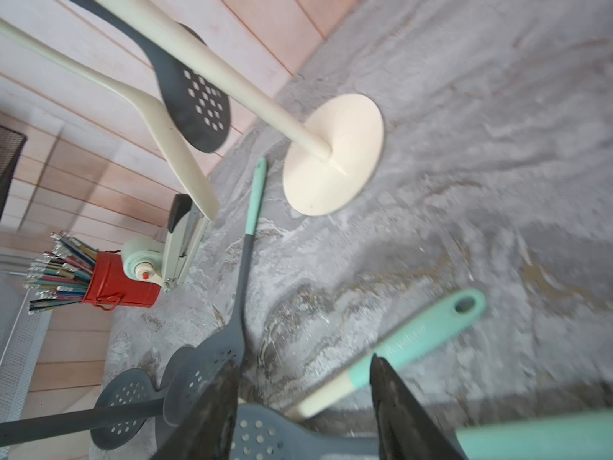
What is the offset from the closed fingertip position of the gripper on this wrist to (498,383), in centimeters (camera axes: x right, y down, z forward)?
(11.2, 3.5, 5.6)

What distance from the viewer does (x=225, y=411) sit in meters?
0.08

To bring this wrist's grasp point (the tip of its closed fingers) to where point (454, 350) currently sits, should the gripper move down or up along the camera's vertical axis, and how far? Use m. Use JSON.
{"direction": "down", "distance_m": 0.025}

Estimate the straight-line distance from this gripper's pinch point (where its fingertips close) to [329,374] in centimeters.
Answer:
15.0

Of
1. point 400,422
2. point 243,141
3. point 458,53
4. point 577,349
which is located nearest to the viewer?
point 400,422

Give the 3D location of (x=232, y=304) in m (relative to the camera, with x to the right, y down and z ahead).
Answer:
(-0.103, 0.096, 0.355)

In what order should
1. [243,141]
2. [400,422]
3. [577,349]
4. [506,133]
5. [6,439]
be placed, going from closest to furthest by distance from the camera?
[400,422] < [577,349] < [506,133] < [6,439] < [243,141]

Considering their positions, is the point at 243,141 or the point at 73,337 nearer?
the point at 243,141

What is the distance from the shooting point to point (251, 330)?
31.2 cm

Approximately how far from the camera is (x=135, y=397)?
0.42 meters

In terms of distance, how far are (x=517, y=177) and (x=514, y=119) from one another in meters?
0.04

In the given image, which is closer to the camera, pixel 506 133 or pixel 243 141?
pixel 506 133

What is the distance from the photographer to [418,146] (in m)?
0.23

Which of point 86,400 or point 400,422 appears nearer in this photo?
point 400,422

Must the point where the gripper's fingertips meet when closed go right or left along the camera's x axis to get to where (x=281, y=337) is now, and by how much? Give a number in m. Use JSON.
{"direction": "left", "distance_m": 0.028}

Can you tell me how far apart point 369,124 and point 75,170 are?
1.875ft

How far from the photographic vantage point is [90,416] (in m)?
0.28

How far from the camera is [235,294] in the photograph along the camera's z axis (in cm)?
35.8

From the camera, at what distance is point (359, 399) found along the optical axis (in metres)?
0.20

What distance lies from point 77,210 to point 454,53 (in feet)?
2.45

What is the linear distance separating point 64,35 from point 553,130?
55.0 cm

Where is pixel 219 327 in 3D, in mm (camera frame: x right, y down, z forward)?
(-122, 127, 363)

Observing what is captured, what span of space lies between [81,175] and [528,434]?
2.340 feet

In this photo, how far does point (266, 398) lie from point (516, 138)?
0.30m

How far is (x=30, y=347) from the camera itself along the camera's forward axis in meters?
0.57

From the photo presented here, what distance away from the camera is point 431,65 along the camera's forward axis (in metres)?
0.24

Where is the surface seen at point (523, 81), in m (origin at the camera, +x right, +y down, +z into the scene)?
(0.156, -0.100, 0.183)
